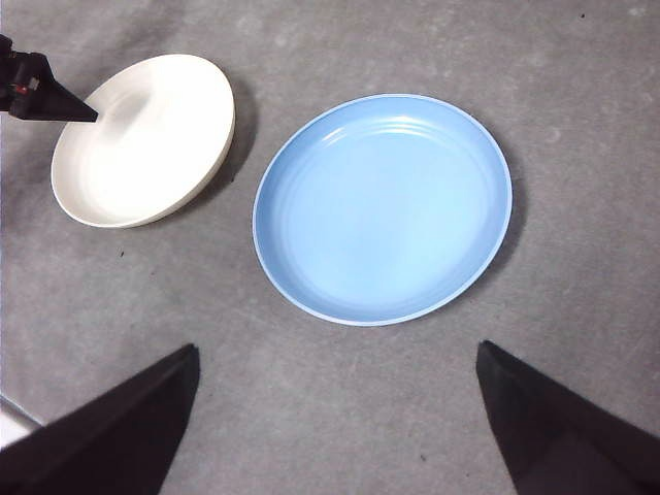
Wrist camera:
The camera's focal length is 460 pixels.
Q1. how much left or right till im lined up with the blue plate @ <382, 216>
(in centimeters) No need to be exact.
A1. Right: 3 centimeters.

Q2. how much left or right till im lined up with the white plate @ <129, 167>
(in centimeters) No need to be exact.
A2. Left: 21 centimeters.

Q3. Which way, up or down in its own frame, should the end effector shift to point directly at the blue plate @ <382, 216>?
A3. Down.

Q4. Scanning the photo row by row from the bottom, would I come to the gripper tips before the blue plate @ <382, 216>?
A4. Yes.

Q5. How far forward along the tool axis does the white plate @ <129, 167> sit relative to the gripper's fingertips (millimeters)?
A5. 361 millimeters.

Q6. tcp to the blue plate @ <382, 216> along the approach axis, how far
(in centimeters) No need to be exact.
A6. 25 centimeters.

